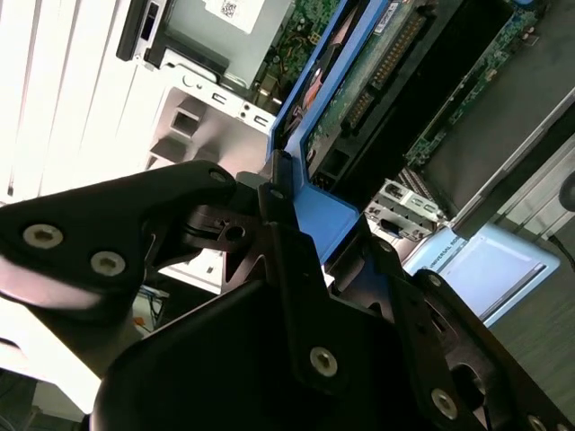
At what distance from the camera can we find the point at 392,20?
12.2cm

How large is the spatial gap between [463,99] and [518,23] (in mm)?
92

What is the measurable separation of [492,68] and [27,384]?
2605 millimetres

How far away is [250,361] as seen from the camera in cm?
6.7

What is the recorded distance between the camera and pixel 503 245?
20.93 inches

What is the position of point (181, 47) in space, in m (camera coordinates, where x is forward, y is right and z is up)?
(0.269, -0.080, 0.127)

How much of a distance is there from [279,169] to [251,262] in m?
0.054

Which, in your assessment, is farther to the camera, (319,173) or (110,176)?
(110,176)

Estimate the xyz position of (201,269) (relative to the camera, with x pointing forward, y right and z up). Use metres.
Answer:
(0.601, -0.144, -0.095)

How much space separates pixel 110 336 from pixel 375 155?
9.9 cm

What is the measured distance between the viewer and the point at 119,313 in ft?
0.224

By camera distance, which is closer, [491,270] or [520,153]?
[520,153]

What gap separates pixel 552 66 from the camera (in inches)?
13.44

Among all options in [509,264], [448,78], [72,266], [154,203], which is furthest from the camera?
[509,264]

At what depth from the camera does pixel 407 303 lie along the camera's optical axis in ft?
0.311

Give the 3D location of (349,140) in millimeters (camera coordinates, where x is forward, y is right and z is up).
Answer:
(128, 22, 26)

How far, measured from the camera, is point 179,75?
0.276 metres

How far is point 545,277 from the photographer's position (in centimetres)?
56.8

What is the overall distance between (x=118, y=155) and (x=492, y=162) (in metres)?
0.464

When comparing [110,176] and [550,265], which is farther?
[550,265]

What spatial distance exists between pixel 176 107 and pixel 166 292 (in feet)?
3.844

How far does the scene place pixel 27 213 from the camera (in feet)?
0.227

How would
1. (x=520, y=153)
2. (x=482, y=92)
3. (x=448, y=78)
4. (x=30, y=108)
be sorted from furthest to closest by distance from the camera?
(x=30, y=108) > (x=482, y=92) > (x=520, y=153) > (x=448, y=78)
